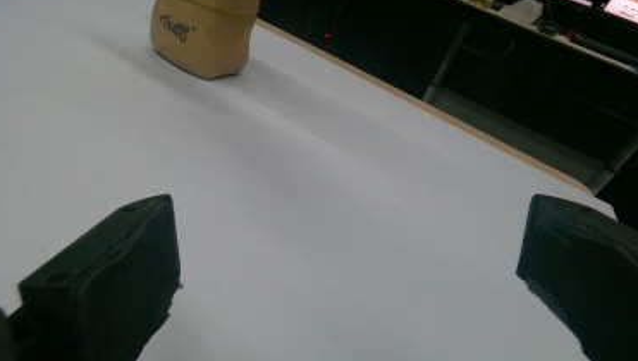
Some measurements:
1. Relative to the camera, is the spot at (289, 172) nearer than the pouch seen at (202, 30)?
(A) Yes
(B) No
A
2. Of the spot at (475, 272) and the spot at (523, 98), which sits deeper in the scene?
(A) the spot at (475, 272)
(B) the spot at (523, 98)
B
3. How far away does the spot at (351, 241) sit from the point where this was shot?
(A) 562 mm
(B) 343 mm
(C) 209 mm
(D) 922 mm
C
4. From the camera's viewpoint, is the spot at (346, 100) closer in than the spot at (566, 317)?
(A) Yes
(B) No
B
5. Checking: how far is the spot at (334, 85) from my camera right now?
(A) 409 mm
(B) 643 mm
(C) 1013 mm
A
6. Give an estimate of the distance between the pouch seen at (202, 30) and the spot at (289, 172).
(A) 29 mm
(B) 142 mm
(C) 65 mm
B
